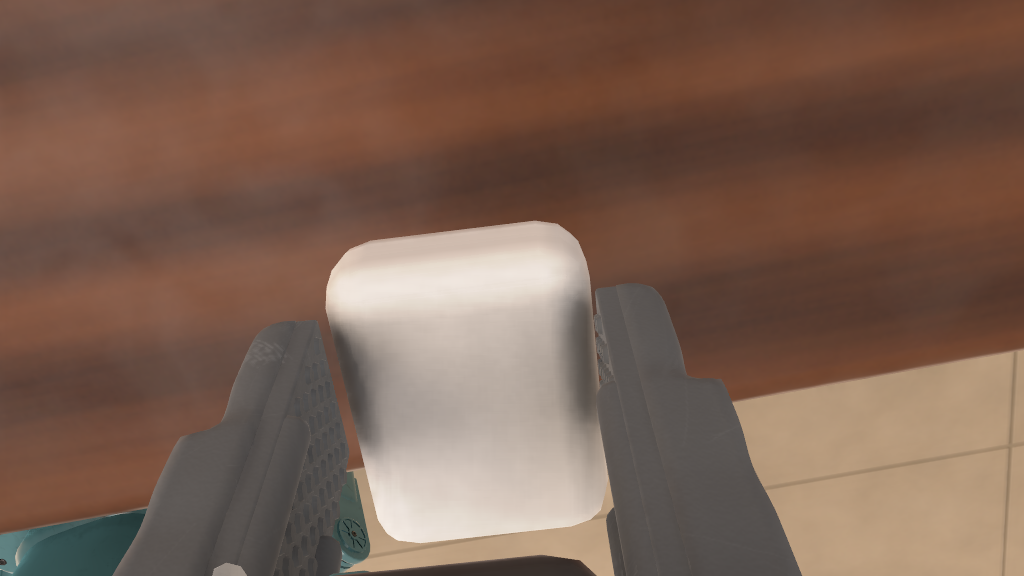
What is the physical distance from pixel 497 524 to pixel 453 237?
0.055 metres

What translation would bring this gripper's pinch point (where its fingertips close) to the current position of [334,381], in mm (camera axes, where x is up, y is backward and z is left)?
(-9, -80, 38)

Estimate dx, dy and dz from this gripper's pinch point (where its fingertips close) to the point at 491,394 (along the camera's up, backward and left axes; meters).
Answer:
(-0.004, 0.000, -0.004)

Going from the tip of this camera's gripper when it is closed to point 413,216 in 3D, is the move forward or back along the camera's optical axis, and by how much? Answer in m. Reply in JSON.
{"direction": "forward", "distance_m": 0.059}

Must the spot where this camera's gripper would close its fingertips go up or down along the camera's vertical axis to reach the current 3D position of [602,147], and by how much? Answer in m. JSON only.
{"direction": "up", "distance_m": 0.046}

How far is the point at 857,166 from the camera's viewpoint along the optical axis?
21.3 centimetres

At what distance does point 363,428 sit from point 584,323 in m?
0.043

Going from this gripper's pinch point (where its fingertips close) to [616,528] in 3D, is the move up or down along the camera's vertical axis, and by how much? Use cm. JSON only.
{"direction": "down", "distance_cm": 2.0}

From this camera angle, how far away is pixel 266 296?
22.6 centimetres

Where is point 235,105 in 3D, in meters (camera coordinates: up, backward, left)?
(0.040, -0.204, 0.061)

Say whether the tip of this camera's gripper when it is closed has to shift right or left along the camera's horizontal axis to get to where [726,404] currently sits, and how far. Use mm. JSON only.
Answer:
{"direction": "right", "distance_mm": 35}

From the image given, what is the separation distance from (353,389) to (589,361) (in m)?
0.041

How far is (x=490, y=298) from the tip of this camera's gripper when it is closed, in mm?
16

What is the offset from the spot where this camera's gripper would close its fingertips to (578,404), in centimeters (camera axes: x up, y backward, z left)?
(-0.6, -0.2, -1.9)

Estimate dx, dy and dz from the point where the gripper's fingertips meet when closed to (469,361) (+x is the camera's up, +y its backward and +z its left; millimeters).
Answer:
(2, 4, -1)

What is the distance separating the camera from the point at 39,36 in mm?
196

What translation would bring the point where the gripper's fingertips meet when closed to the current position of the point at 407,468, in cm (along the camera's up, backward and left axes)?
(-1.7, -0.7, 1.1)

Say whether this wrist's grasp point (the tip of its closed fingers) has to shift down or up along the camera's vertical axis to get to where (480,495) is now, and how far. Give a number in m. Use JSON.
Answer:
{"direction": "down", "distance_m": 0.023}

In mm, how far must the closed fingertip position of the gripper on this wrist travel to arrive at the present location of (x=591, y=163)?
74

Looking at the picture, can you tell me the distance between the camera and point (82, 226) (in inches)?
8.51
